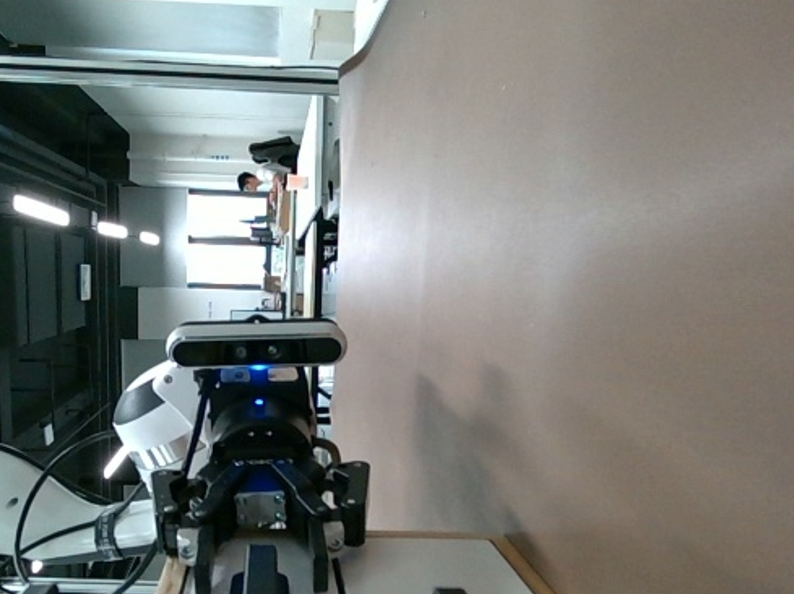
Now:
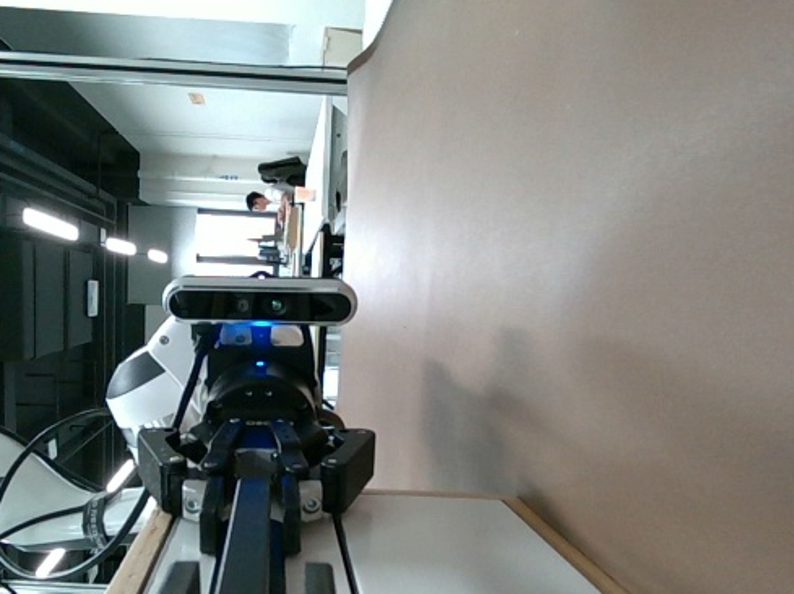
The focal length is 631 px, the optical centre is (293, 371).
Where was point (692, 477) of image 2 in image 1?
[653, 546]
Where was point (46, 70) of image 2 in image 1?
[37, 74]
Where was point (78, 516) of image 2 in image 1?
[90, 531]
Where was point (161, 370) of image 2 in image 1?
[164, 402]
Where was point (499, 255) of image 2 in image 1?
[486, 297]
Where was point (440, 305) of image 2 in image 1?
[432, 330]
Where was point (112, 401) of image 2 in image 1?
[119, 426]
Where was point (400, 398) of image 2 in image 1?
[394, 409]
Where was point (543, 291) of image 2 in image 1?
[526, 342]
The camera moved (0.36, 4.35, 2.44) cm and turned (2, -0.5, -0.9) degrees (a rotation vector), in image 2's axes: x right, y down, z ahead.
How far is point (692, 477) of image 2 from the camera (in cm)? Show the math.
Match in image 1: (653, 546)
Lens distortion: small
Without the rotation = (653, 546) rotated by (-2, 0.5, 0.9) degrees = (661, 577)
Shift in y = 577 - 477 = 100 px
Pixels from centre = 577 - 371 = 206 px
Depth = (focal length * move down - pixels from centre * move ahead) / shift = (631 * 4.35 - 206 * 2.44) / 100 = (2744.85 - 502.64) / 100 = 2242.21 / 100 = 22.4 cm
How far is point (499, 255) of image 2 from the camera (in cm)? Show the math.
Match in image 1: (486, 297)
Lens distortion: small
Without the rotation = (486, 297) rotated by (-2, 0.5, 0.9) degrees = (492, 322)
Shift in y = 322 - 255 = 67 px
Pixels from centre = 322 - 371 = -49 px
Depth = (focal length * move down - pixels from centre * move ahead) / shift = (631 * 4.35 - (-49) * 2.44) / 67 = (2744.85 - (-119.56)) / 67 = 2864.41 / 67 = 42.8 cm
